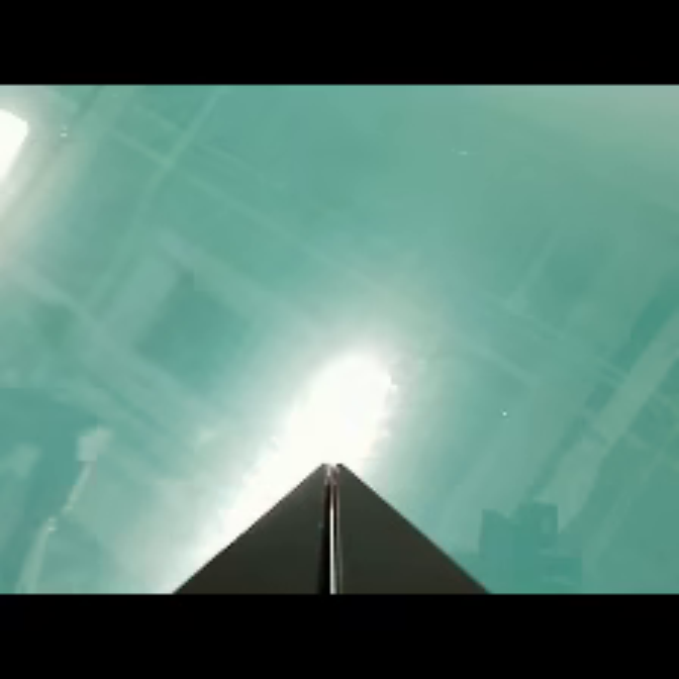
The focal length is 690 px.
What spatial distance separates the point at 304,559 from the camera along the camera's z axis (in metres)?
0.120

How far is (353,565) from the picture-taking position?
123mm

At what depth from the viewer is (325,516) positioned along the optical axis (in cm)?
14.1

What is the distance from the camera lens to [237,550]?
119 mm

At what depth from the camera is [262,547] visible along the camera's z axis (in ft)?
0.392

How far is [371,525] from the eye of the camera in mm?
129

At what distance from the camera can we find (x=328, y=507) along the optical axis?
0.473ft

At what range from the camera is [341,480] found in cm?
15.6
